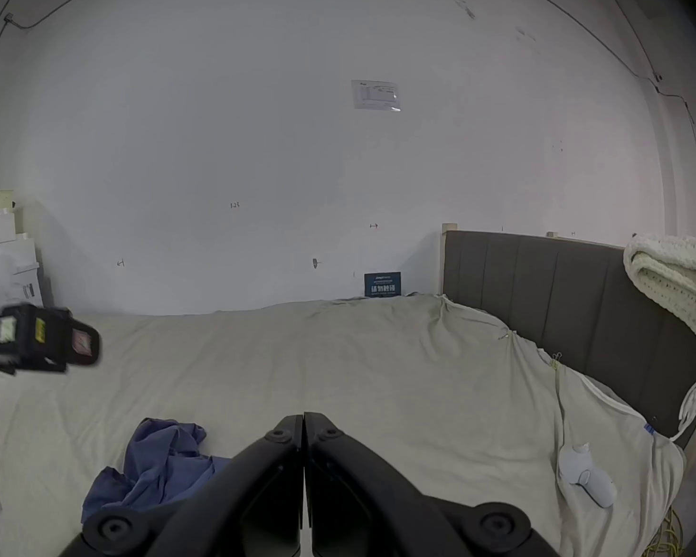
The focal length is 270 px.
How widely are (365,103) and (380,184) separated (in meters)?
0.404

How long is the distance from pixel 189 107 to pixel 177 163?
28.6 cm

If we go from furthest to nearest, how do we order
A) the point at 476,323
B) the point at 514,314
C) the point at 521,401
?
1. the point at 476,323
2. the point at 514,314
3. the point at 521,401

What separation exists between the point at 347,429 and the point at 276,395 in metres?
0.171

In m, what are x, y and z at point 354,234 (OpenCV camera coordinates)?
(0.033, -0.197, 1.202)

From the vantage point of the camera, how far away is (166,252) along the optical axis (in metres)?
1.058

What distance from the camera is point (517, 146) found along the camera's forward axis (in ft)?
4.147

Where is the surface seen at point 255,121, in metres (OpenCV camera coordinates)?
(-0.387, -0.716, 1.037)

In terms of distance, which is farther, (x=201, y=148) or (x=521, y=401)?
(x=201, y=148)

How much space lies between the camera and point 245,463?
0.202 feet

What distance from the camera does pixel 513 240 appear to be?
0.730m

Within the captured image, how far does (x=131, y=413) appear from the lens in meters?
0.368

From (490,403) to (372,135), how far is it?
3.744ft

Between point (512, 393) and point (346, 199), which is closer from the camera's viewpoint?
point (512, 393)

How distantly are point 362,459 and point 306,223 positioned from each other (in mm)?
1144

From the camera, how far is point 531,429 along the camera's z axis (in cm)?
35.4

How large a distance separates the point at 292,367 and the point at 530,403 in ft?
1.729

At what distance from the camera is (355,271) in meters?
1.232

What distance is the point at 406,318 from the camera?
2.970 feet

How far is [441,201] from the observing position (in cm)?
124.3

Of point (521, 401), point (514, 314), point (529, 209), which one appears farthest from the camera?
point (529, 209)

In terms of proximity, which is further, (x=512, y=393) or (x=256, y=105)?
(x=256, y=105)

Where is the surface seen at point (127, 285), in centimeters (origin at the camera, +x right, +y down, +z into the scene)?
(-109.0, 1.5, 103.8)
